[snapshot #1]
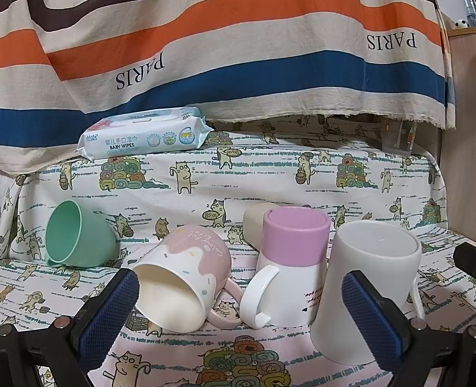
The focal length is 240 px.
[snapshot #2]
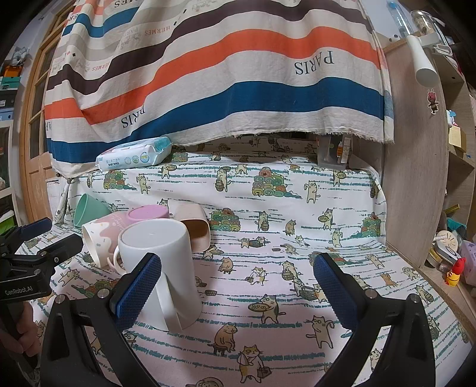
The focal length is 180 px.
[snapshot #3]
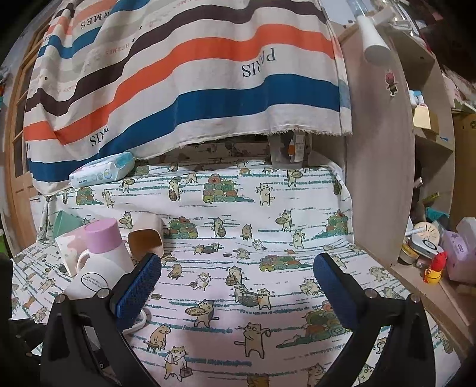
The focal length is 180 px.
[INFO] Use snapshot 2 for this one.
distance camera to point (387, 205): 34 cm
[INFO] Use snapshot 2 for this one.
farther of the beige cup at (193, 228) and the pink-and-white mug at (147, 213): the beige cup
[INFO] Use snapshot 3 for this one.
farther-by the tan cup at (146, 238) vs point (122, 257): 13 cm
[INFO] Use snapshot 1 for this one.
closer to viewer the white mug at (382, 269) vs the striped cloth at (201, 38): the white mug
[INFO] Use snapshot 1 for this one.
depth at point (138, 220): 36 cm
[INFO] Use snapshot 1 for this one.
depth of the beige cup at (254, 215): 36 cm
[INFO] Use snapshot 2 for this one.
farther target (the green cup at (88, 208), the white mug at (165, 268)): the green cup
